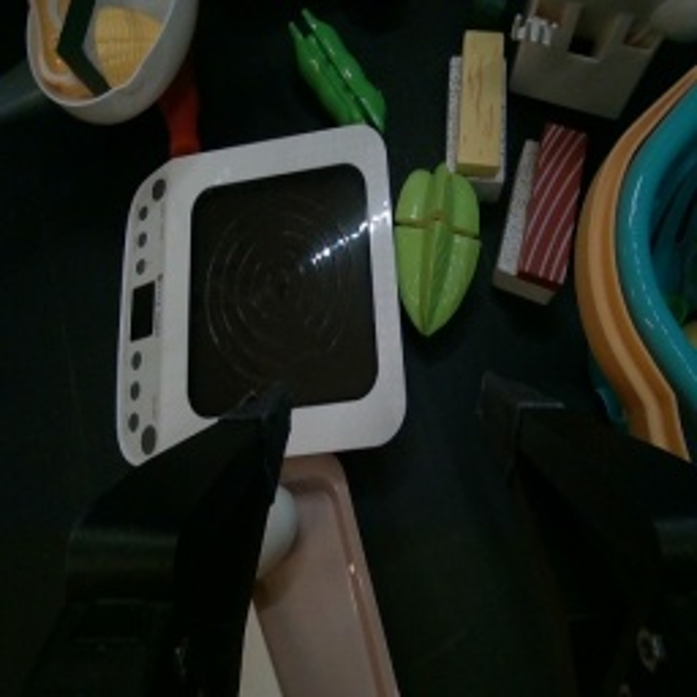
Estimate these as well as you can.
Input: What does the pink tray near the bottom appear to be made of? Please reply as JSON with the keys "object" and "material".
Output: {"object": "pink tray", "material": "plastic"}
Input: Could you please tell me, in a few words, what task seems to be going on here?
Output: Handling toy kitchen items
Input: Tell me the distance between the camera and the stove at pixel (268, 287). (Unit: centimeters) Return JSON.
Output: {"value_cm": 27.6}
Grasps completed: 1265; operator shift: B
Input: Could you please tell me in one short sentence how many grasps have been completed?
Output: 1265 grasps have been completed.
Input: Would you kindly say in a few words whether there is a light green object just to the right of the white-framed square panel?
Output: Yes, there is.
